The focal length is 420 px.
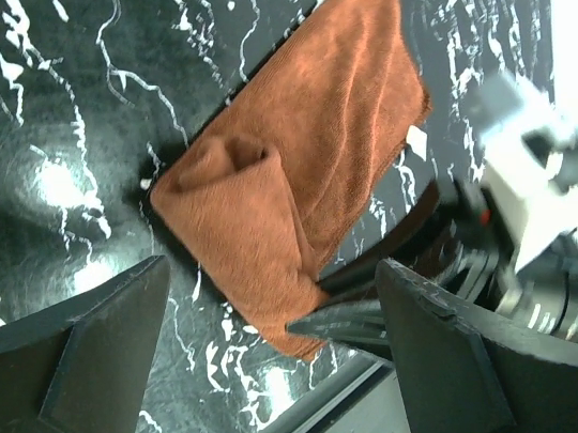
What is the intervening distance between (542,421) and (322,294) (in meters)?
0.189

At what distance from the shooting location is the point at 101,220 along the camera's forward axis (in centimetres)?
22.1

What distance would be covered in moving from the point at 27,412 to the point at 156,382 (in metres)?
0.203

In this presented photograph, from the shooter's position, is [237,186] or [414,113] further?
[414,113]

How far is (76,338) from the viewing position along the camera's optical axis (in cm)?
7.8

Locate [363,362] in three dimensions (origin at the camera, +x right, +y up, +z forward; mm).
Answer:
(67, -133, 379)

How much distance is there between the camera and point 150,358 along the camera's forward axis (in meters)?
0.126

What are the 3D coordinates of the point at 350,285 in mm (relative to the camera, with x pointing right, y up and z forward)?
(35, -40, 243)

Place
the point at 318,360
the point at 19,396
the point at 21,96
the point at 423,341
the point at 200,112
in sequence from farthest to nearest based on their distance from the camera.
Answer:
the point at 318,360 → the point at 200,112 → the point at 21,96 → the point at 423,341 → the point at 19,396

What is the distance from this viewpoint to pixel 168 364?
25.3 cm

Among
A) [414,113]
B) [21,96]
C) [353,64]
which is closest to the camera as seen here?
[21,96]

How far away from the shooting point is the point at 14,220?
195 mm

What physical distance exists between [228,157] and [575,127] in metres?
0.156

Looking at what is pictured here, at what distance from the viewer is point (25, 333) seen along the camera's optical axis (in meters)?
0.075

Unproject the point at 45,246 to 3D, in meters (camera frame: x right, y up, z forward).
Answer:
(-0.122, -0.015, 0.205)

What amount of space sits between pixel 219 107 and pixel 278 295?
0.123m

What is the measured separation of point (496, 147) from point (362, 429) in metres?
0.310

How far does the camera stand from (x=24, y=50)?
19.2 cm

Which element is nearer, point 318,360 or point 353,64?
point 353,64

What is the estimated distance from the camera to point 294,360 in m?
0.321

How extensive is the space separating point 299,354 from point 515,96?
196 millimetres

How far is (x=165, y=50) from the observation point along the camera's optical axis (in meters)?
0.236

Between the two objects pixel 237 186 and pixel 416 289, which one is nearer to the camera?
pixel 416 289
